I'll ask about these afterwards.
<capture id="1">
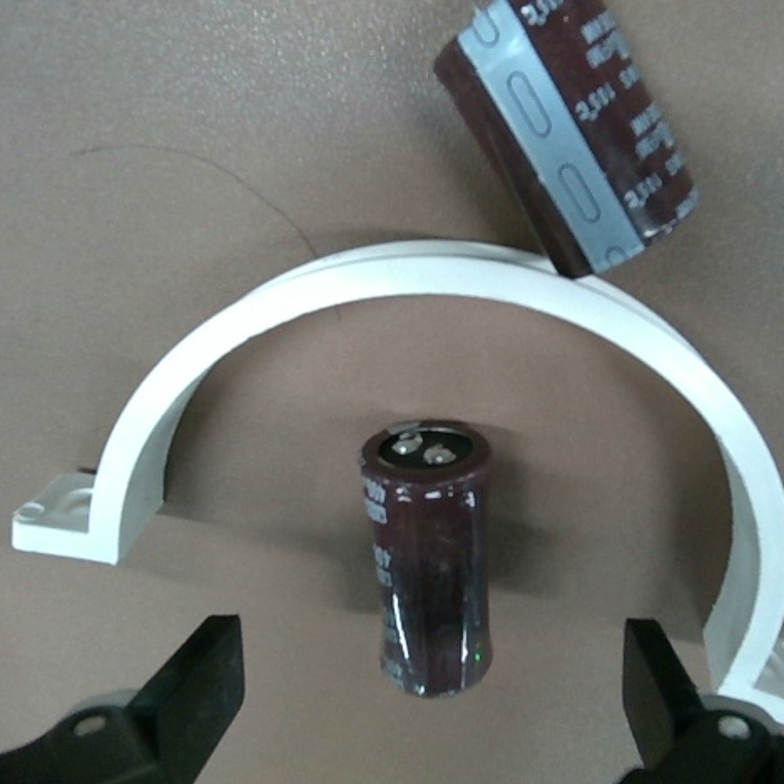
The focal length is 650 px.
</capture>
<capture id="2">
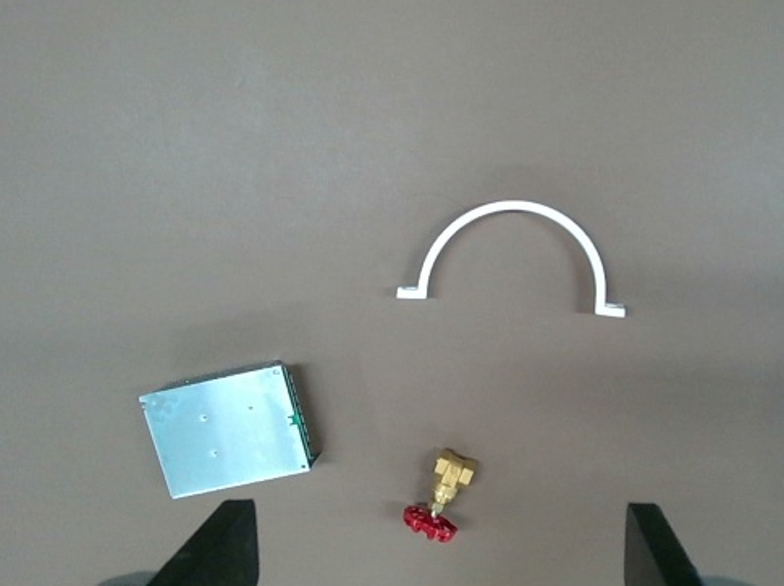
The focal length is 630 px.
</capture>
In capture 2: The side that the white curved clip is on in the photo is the right.
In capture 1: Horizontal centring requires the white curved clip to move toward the right.
